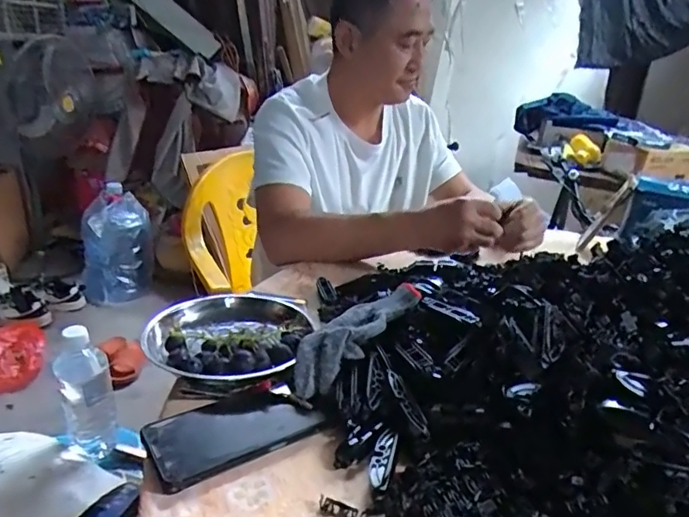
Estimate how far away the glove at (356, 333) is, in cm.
54.1
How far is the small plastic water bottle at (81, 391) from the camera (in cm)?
74.3
